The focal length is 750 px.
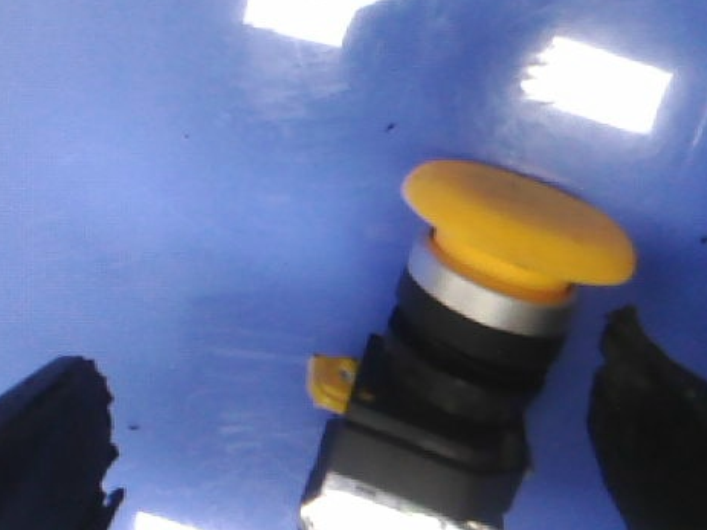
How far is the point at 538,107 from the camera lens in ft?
0.453

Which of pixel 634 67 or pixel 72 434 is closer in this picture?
pixel 72 434

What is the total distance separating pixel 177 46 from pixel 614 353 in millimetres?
97

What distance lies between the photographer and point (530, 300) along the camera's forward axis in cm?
11.7

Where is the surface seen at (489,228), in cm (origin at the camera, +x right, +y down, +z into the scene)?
(2.0, -0.5, 11.2)

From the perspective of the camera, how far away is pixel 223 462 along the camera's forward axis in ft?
0.547

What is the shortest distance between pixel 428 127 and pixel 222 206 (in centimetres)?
4.4

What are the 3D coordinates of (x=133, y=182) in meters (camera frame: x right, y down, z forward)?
(-0.045, -0.017, 0.152)

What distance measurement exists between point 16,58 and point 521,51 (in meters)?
0.099

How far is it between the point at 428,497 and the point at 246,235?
61mm

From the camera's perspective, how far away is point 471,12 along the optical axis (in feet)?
0.445

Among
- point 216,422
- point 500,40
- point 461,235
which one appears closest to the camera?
point 461,235

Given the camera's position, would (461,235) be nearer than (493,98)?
Yes

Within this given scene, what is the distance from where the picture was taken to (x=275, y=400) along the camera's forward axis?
161 mm

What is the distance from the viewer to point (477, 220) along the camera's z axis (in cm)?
11.3

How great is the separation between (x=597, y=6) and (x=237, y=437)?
0.113 meters

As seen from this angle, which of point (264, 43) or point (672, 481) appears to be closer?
point (672, 481)

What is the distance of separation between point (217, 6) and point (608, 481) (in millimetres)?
106

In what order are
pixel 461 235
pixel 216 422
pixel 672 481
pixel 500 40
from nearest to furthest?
1. pixel 672 481
2. pixel 461 235
3. pixel 500 40
4. pixel 216 422

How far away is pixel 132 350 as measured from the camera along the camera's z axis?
16.2cm

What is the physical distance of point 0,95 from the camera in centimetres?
15.1

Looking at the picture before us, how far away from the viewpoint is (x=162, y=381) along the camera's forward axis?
0.163m

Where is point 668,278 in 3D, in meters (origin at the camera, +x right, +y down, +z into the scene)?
(0.059, 0.003, 0.143)
